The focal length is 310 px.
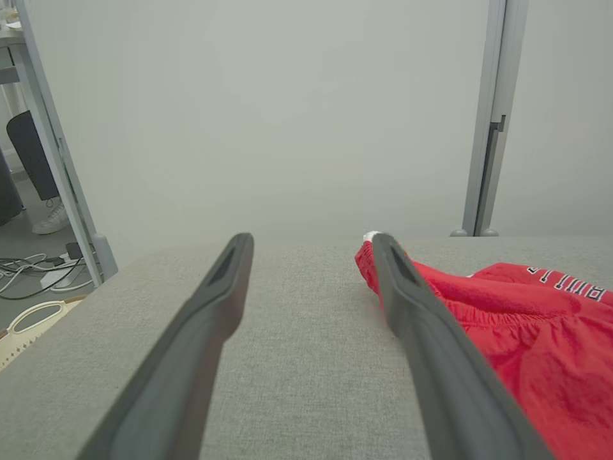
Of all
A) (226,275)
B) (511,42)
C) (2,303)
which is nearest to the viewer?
(226,275)

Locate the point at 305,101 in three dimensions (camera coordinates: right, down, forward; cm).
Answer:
(-0.1, -27.3, 65.5)

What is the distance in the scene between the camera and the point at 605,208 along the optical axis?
65.1 cm

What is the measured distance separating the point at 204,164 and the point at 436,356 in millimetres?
760

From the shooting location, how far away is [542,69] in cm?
56.1

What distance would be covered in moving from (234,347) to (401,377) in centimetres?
14.4

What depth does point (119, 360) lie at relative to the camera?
28.7 cm

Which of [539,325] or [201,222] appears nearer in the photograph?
[539,325]

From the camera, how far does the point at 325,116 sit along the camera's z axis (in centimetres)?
66.1

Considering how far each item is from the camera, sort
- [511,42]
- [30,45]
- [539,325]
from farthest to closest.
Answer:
[30,45] > [511,42] > [539,325]

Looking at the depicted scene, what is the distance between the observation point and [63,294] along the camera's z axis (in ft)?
3.527

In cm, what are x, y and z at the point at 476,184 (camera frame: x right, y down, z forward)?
(38.6, -10.2, 67.9)

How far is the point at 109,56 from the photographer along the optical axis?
26.55 inches

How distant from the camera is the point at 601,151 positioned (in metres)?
0.603

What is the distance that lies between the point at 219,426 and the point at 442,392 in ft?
0.696

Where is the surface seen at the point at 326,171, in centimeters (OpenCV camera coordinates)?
(4.8, -13.4, 71.3)

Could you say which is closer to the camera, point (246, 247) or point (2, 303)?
point (246, 247)

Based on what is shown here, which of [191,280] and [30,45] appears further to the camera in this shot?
[30,45]

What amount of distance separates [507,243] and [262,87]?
0.546 meters

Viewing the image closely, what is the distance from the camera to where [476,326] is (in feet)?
0.805

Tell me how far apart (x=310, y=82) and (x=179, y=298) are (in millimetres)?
494

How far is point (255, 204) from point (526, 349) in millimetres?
645

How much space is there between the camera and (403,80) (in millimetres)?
608
